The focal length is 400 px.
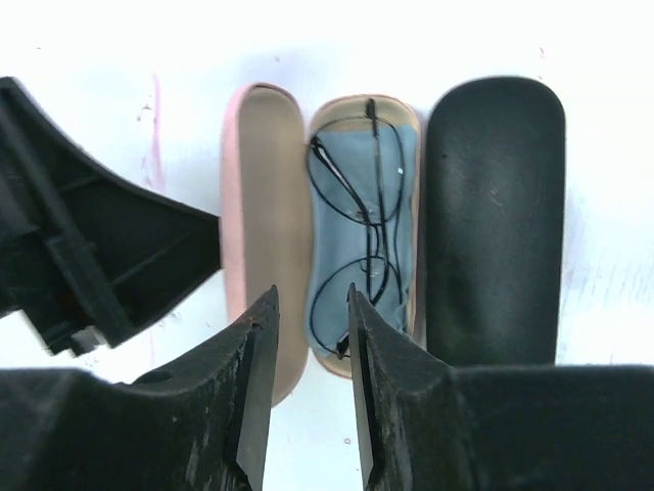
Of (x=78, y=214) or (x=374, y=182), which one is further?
(x=374, y=182)

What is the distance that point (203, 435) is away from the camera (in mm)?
59

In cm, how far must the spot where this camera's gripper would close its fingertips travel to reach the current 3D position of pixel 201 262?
7.2

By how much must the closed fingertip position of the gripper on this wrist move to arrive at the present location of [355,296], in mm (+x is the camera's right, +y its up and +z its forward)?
(15, 3, -11)

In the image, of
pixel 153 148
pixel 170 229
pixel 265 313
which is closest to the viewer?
pixel 265 313

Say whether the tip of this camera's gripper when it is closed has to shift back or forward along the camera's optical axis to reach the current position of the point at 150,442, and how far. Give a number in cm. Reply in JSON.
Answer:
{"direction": "back", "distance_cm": 10.0}

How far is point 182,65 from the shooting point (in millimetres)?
265

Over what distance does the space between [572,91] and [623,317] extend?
113 millimetres

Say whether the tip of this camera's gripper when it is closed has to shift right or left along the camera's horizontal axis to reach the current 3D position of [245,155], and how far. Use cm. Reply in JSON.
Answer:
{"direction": "left", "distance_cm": 3.2}

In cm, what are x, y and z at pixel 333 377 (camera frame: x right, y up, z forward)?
(0.2, -8.4, 26.0)

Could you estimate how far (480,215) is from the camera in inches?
7.04

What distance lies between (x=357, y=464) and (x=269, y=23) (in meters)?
0.28

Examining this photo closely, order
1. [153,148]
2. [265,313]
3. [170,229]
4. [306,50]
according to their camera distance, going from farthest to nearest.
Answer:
[153,148], [306,50], [170,229], [265,313]

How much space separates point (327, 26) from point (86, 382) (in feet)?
0.77

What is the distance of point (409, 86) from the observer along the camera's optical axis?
0.22 meters

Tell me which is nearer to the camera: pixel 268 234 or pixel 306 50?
pixel 268 234

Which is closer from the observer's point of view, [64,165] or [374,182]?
[64,165]

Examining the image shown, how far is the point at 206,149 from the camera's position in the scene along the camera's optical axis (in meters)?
0.27

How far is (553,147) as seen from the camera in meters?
0.17

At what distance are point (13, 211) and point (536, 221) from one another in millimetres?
200

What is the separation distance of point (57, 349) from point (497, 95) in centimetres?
20.2

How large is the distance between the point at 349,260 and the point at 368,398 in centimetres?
15.6

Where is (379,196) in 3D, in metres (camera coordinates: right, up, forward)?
(0.027, 0.028, 0.218)

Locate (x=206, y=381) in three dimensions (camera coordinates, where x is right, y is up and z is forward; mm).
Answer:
(-21, -23, 70)

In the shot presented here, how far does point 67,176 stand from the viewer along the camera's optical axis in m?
0.14

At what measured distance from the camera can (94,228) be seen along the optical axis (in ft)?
0.51

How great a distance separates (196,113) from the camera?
0.27 meters
